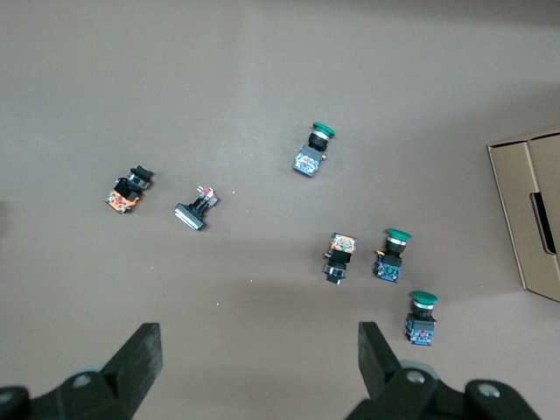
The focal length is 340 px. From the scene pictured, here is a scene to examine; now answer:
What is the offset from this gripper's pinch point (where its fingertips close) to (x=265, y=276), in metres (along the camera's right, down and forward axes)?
(-0.016, 0.045, 0.384)

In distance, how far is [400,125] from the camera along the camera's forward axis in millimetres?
535

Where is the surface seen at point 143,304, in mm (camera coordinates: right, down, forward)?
(-227, 154, 553)

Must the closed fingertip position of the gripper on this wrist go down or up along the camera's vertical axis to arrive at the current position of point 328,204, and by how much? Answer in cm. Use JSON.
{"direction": "up", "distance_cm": 7.1}

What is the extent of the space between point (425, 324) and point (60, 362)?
597mm

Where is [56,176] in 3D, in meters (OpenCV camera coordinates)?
(-0.365, -0.057, 0.543)

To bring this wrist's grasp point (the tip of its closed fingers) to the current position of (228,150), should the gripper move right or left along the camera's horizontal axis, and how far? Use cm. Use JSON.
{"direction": "left", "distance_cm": 7.4}

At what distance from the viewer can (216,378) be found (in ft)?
1.832

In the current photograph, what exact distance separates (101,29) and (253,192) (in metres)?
0.352

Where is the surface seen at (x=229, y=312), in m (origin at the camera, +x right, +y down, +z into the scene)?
(-0.086, 0.166, 0.552)

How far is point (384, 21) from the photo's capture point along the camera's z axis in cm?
52.7

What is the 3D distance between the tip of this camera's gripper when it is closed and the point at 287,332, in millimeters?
413

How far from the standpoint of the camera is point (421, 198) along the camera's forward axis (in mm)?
540

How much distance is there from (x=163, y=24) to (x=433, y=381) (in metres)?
0.598

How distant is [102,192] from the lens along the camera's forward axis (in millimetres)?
544

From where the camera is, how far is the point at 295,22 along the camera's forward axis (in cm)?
52.8

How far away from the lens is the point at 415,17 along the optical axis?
527 millimetres

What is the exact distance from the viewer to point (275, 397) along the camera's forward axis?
559 millimetres

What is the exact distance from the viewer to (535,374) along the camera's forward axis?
1.810 feet

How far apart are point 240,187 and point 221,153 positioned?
61 mm

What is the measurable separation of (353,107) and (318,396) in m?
0.476

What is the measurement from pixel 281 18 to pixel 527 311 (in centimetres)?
61.5
